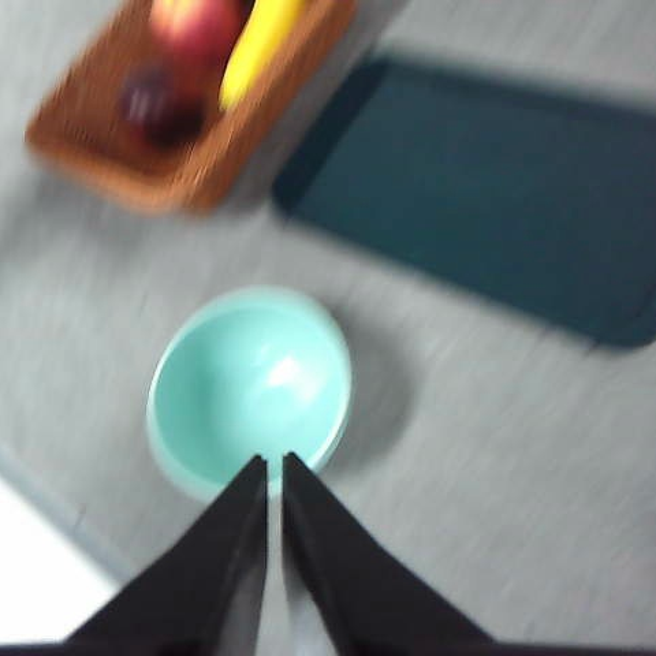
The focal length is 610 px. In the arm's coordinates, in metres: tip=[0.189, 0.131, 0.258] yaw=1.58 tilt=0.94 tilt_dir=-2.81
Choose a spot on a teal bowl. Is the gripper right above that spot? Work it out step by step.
Teal bowl: pixel (253, 379)
Where the gripper would land: (449, 595)
Offset right in the image ≈ -0.104 m
Offset up in the image ≈ 0.127 m
Image right, in the arm's axes = (cos(yaw), sin(yaw)) = (cos(1.58), sin(1.58)) = (-0.009, 1.000)
Image up, in the arm's axes = (-sin(yaw), cos(yaw)) = (-1.000, -0.009)
Move = offset right × image right + offset up × image up = -0.104 × (-0.009, 1.000) + 0.127 × (-1.000, -0.009) = (-0.126, -0.105) m
New position = tip + move = (0.189, 0.131) + (-0.126, -0.105) = (0.063, 0.026) m
Distance to move = √((-0.126)² + (-0.105)²) = 0.164 m
Lined up (within 0.02 m)? 0.164 ≥ 0.02, so no
